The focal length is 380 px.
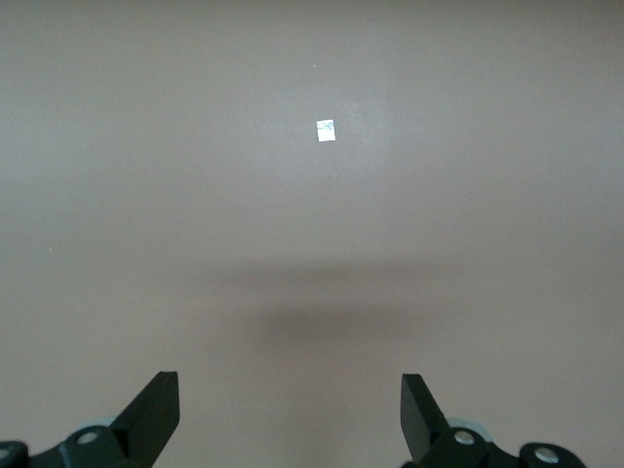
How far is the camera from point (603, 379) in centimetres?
59.1

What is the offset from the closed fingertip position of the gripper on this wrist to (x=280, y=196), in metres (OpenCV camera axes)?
(-0.042, -0.125, 0.409)

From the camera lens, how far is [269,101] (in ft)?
1.818

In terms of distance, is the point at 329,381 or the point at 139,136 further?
the point at 329,381

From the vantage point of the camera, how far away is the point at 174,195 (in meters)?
0.580

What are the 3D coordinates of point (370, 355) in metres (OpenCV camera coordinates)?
(0.089, 0.187, 0.601)

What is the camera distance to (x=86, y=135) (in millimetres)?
573

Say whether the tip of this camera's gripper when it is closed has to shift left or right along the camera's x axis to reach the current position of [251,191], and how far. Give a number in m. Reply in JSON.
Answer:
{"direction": "left", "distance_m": 0.087}

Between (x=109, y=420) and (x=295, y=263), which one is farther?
(x=109, y=420)

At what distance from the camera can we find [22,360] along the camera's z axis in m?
0.630

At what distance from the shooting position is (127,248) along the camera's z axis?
23.41 inches

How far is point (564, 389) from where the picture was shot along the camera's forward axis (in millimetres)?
595

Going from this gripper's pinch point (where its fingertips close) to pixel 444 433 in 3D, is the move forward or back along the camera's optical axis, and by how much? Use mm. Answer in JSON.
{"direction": "back", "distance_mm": 55}

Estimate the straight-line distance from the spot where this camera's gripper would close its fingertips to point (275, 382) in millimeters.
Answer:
487

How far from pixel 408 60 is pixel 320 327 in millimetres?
418

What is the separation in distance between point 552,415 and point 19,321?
0.884 m

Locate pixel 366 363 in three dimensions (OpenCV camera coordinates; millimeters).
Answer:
(82, 200, 604)

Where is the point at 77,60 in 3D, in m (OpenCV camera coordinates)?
(-0.354, -0.264, 0.558)

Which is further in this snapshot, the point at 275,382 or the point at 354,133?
the point at 275,382

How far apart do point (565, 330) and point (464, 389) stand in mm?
180

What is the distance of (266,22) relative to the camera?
1.766ft

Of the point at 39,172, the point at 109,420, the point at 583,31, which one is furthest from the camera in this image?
the point at 109,420

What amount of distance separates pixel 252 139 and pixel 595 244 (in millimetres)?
537

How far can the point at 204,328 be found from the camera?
60.8 cm

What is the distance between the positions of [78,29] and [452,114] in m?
0.563

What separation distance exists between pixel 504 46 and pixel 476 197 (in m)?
0.215

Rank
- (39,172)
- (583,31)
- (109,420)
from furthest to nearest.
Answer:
(109,420) → (39,172) → (583,31)
